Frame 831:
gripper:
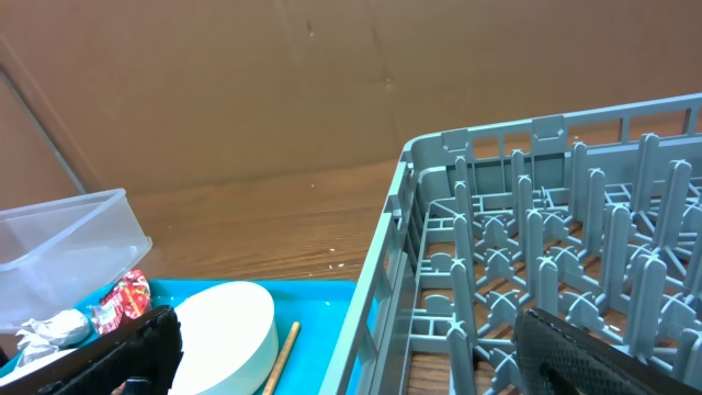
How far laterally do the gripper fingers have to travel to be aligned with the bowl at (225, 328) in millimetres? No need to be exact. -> Left by 106 mm
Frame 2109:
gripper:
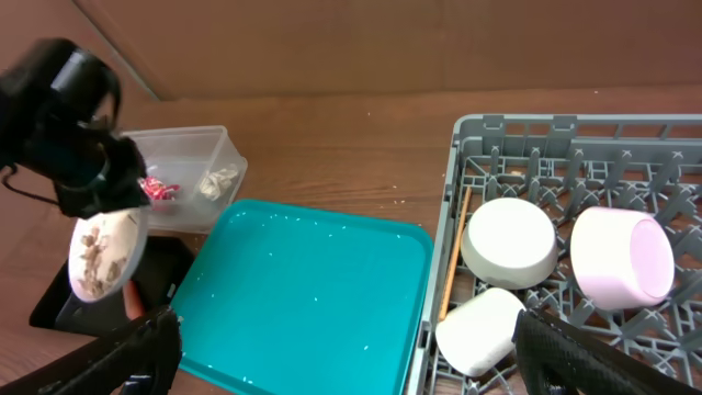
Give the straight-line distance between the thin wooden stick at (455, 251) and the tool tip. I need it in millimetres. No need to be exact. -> Roughly 410 mm
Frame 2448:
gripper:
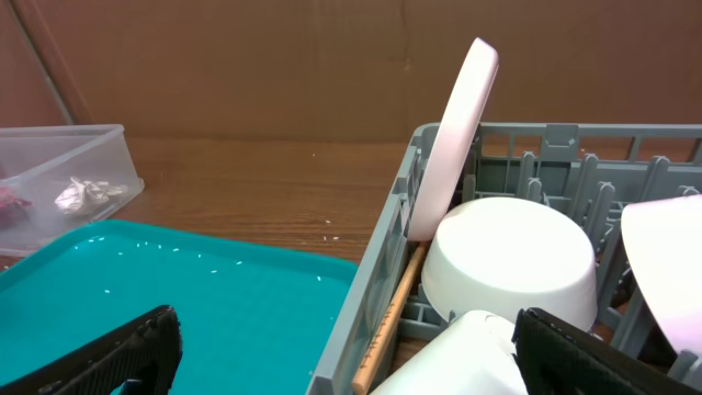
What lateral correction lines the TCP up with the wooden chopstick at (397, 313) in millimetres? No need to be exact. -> Right by 32 mm
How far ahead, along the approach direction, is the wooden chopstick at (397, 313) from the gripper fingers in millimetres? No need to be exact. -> Roughly 108 mm
